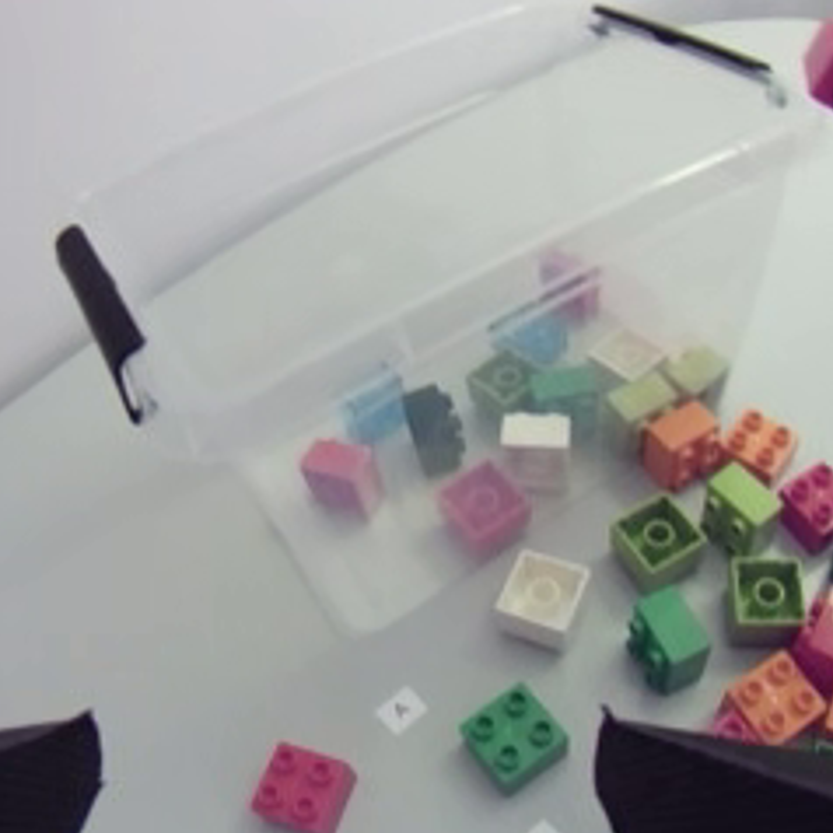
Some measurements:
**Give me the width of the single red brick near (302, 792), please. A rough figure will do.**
About 4 centimetres.

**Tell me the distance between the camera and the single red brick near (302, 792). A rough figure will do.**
About 30 centimetres.

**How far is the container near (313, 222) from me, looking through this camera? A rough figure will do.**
About 37 centimetres.

